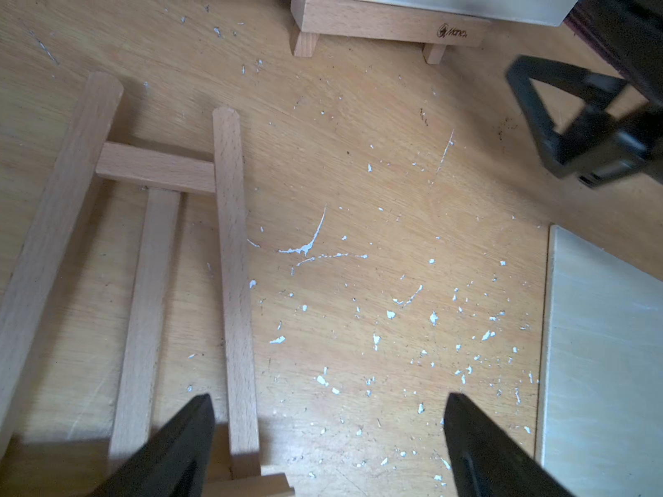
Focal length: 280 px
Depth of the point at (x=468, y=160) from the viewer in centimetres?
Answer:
32.6 cm
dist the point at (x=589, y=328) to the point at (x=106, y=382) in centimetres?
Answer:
52.1 cm
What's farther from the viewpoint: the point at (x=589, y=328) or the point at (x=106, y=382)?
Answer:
The point at (x=589, y=328)
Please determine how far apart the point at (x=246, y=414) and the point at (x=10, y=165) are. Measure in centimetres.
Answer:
20.8 cm
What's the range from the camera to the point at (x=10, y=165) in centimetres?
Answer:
16.7 cm
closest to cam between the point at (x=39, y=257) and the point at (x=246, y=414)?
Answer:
The point at (x=39, y=257)
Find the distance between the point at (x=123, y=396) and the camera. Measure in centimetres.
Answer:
16.2 cm
